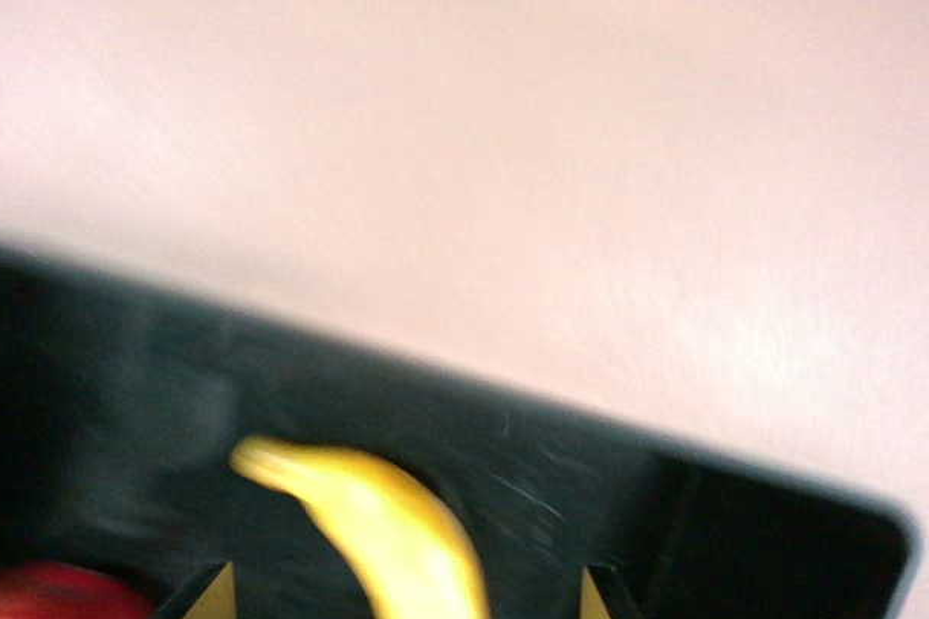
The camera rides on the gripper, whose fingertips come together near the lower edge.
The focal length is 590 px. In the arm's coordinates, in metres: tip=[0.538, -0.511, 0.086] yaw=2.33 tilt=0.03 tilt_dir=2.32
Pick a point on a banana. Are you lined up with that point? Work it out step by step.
Banana: at (404, 543)
Spot straight below the gripper: (412, 523)
Offset right in the picture ≈ -0.003 m
Offset up in the picture ≈ -0.008 m
Picture right, in the arm's axes = (cos(yaw), sin(yaw)) = (cos(2.33), sin(2.33)) = (-0.688, 0.725)
Picture up, in the arm's axes = (-sin(yaw), cos(yaw)) = (-0.725, -0.688)
Move = offset right · picture right + offset up · picture up = -0.003 · (-0.688, 0.725) + (-0.008) · (-0.725, -0.688) = (0.008, 0.003) m
Goal = tip + move = (0.538, -0.511) + (0.008, 0.003) = (0.546, -0.508) m
Distance to move = √(0.008² + 0.003²) = 0.009 m
Lined up (within 0.02 m)? 0.009 < 0.02, so yes
